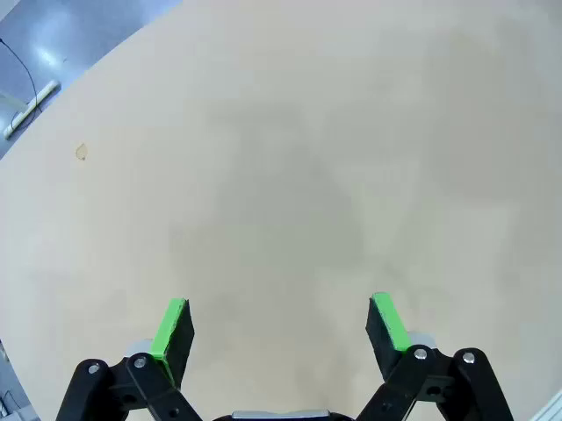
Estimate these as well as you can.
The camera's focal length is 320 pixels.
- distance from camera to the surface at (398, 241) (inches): 9.6
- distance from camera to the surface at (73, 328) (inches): 10.5
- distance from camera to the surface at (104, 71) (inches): 11.8
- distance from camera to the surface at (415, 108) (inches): 10.1
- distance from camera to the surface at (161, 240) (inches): 10.5
